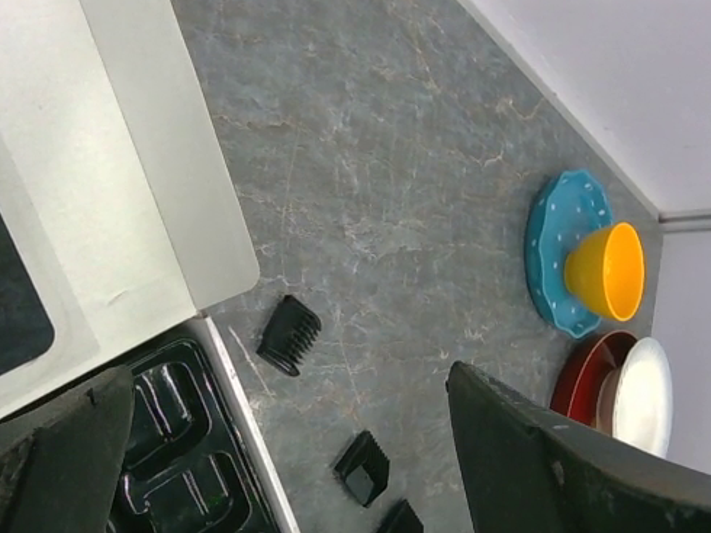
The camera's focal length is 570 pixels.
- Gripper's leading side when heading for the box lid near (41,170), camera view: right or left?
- Left.
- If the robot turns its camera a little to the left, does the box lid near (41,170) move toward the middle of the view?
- Yes.
